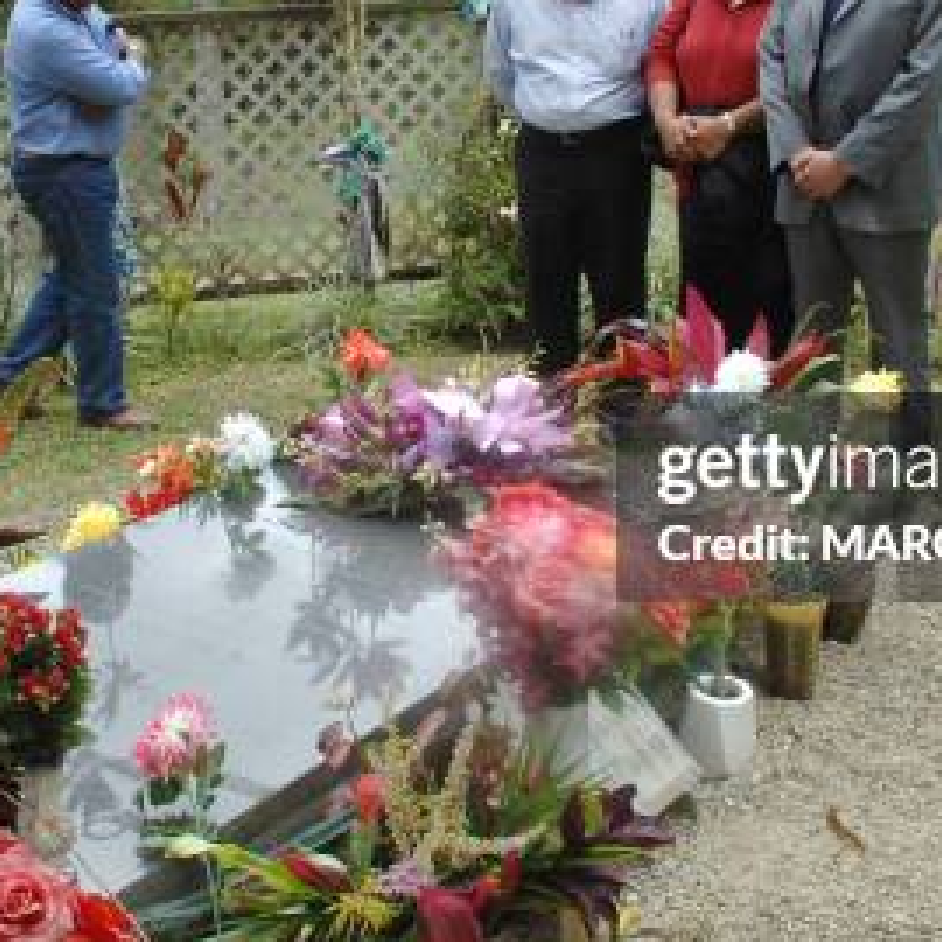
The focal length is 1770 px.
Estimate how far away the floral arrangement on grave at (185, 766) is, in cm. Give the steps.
Endpoints: (174, 696), (185, 832)
Real size ≈ 18.2 cm
Apparent size = sqrt((185 - 174)^2 + (832 - 696)^2) = 136 px
Depth = focal length * real size / apparent size = 1770 * 18.2 / 136 = 236.9 cm
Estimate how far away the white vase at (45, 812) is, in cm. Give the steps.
Endpoints: (38, 766), (52, 861)
Real size ≈ 12.6 cm
Apparent size = sqrt((52 - 38)^2 + (861 - 766)^2) = 96 px
Depth = focal length * real size / apparent size = 1770 * 12.6 / 96 = 232.3 cm
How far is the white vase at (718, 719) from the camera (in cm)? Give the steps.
Endpoints: (716, 672), (716, 780)
Real size ≈ 20.4 cm
Apparent size = 780 - 672 = 108 px
Depth = focal length * real size / apparent size = 1770 * 20.4 / 108 = 334.3 cm
